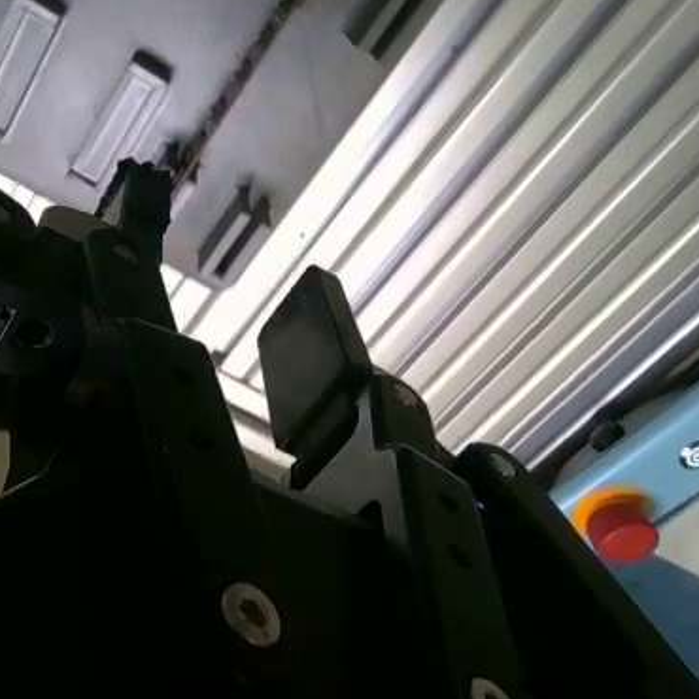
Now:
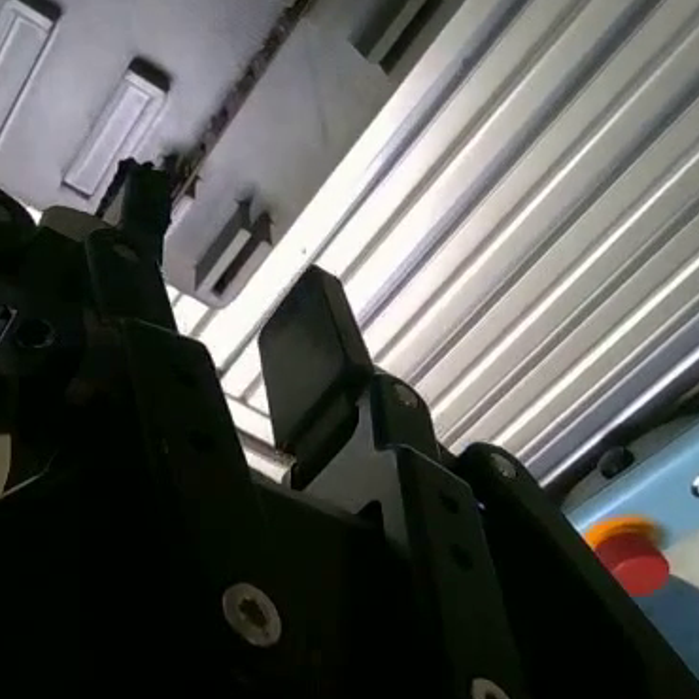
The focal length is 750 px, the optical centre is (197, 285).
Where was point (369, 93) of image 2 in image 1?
[361, 80]
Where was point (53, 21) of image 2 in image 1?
[60, 16]
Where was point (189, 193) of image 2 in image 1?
[191, 179]
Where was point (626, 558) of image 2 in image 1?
[616, 527]
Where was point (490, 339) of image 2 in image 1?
[483, 317]
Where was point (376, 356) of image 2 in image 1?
[377, 334]
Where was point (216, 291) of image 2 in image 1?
[217, 274]
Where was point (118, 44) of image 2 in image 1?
[121, 37]
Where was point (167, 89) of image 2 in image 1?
[168, 80]
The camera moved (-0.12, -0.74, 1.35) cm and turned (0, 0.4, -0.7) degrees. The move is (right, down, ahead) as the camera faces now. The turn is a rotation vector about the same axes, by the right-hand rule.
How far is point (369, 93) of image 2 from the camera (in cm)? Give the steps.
In image 1: (361, 80)
Lens distortion: small
With the camera's turn undone = (361, 80) rotated by (0, -0.4, 0.7) degrees = (358, 82)
Parallax in x = 358 - 369 = -11 px
Pixels from centre = 358 - 197 = 161 px
Depth = (focal length * move right - pixels from centre * move ahead) / parallax = (750 * (-0.12) - 161 * 1.35) / (-11) = (-90 - 217.35) / (-11) = -307.35 / (-11) = 27.9 cm
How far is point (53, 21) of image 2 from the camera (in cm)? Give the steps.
In image 1: (60, 16)
Lens distortion: small
With the camera's turn undone = (60, 16) rotated by (0, -0.4, 0.7) degrees = (58, 14)
Parallax in y = 14 - 21 = -7 px, too small to triangulate
Depth by eye ≈ 26.5 cm
